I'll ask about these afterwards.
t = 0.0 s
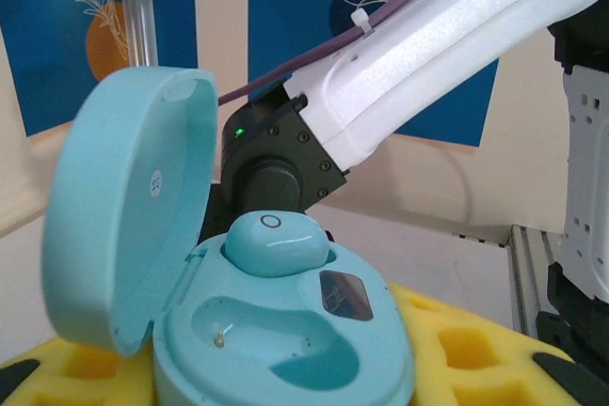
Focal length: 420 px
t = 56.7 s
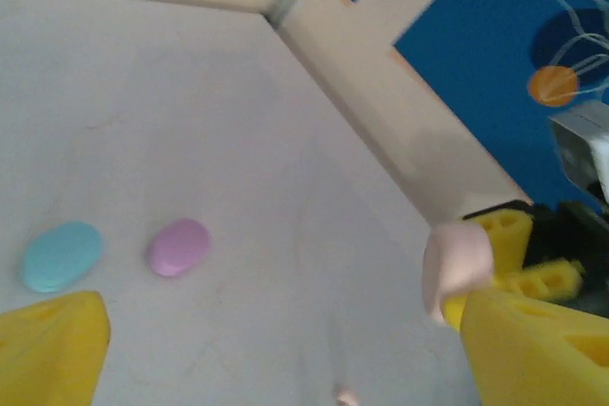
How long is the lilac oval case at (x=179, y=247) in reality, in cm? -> 6.2 cm.
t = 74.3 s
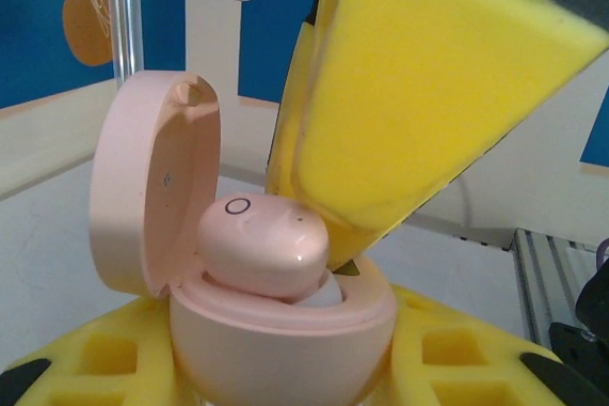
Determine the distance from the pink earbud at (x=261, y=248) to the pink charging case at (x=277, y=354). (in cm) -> 1.4 cm.
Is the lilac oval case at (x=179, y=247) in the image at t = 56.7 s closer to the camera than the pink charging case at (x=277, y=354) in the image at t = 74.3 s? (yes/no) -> No.
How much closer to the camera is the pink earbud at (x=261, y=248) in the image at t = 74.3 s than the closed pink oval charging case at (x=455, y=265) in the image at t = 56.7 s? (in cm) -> 15.5 cm.
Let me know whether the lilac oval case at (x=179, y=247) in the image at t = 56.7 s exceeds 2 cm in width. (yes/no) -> Yes.
